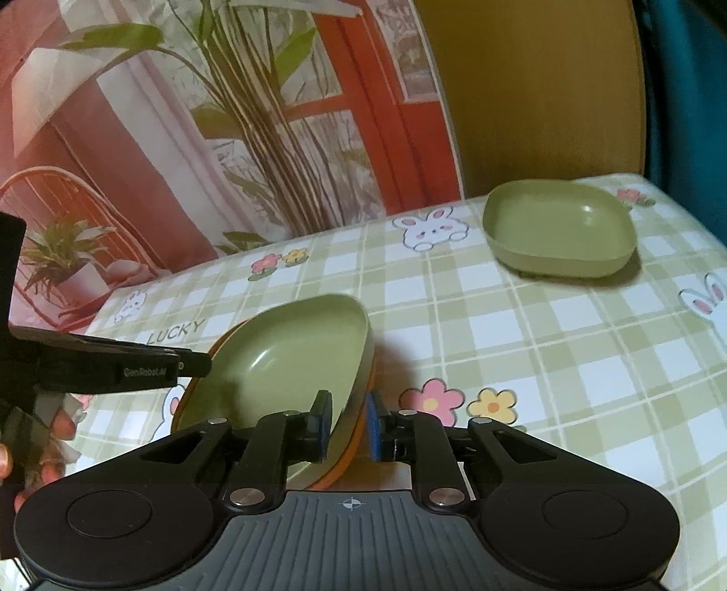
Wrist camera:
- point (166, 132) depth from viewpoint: 0.36 meters
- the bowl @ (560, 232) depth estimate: 0.28 meters
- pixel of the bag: bag not found
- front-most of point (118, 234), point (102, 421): point (102, 421)
